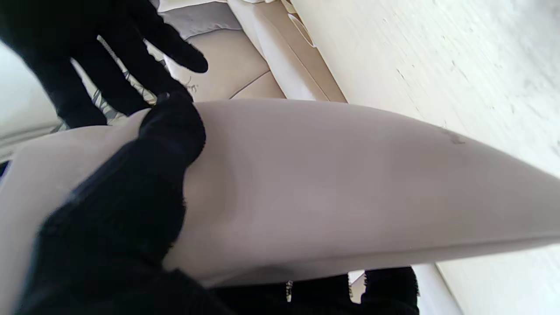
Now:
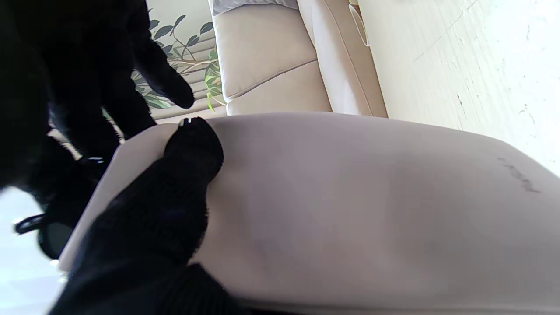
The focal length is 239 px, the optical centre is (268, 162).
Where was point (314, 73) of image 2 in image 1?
[270, 84]
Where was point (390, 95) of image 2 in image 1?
[346, 85]
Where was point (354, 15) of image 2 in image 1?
[295, 22]
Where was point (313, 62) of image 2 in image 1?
[267, 73]
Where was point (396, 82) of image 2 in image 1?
[346, 73]
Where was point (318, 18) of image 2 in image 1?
[262, 32]
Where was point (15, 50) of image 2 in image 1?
out of view
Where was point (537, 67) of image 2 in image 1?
[450, 25]
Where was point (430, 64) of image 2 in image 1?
[368, 48]
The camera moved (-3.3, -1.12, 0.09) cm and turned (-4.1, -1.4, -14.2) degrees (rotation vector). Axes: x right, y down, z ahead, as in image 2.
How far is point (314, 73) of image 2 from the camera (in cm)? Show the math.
In image 1: (270, 84)
Lens distortion: small
Corrected for the turn = (270, 84) rotated by (4.1, 1.4, 14.2) degrees = (298, 68)
Parallax in x = 298 - 314 = -16 px
Pixels from centre = 298 - 268 = 30 px
Depth = (focal length * move right - pixels from centre * move ahead) / parallax = (239 * (-3.3) - 30 * 0.09) / (-16) = (-788.7 - 2.7) / (-16) = -791.4 / (-16) = 49.5 cm
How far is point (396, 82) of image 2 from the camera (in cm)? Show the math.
In image 1: (346, 73)
Lens distortion: small
Corrected for the turn = (346, 73) rotated by (4.1, 1.4, 14.2) degrees = (377, 76)
Parallax in x = 377 - 396 = -19 px
Pixels from centre = 377 - 268 = 109 px
Depth = (focal length * move right - pixels from centre * move ahead) / parallax = (239 * (-3.3) - 109 * 0.09) / (-19) = (-788.7 - 9.81) / (-19) = -798.51 / (-19) = 42.0 cm
